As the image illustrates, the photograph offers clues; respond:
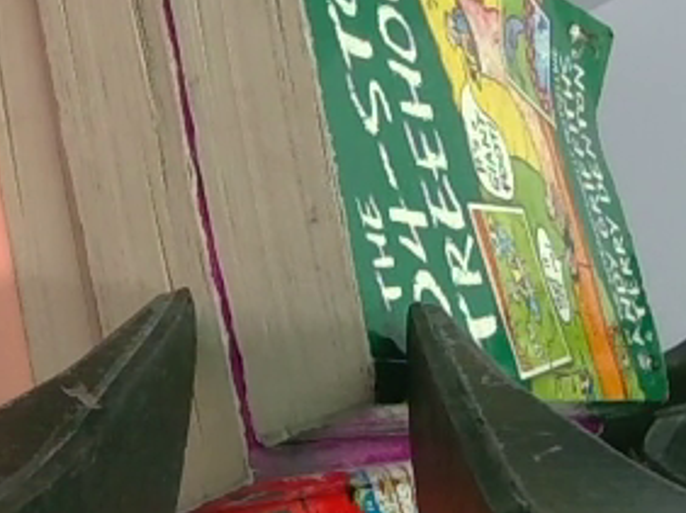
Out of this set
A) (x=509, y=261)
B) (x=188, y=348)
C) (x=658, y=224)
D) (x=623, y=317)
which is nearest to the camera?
(x=188, y=348)

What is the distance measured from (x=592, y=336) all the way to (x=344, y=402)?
4.82 inches

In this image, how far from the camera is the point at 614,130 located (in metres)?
0.881

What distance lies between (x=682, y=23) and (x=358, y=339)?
2.653 ft

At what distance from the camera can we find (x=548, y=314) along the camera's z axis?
218mm

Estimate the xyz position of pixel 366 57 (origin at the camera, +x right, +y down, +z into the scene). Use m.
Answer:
(0.004, -0.036, 0.169)

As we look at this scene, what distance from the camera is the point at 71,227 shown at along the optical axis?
17.3 cm

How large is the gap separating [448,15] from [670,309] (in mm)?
699

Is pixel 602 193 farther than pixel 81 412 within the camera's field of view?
Yes

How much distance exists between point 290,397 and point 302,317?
1.2 centimetres

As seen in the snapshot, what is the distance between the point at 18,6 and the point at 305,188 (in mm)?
84

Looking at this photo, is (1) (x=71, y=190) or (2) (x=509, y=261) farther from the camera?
(2) (x=509, y=261)

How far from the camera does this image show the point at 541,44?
277 mm

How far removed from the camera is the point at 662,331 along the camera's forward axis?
0.855 meters

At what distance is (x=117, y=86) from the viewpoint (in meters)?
0.166

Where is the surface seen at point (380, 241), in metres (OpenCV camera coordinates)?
(0.006, -0.003, 0.154)

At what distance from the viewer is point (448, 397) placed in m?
0.102

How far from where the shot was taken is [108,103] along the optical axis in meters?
0.167

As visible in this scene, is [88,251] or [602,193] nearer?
[88,251]

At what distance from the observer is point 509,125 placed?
0.233 meters

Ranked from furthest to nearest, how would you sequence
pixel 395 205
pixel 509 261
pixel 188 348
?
pixel 509 261
pixel 395 205
pixel 188 348

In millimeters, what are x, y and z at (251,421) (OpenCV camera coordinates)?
(-14, 25, 146)

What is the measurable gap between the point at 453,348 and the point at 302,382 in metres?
0.031
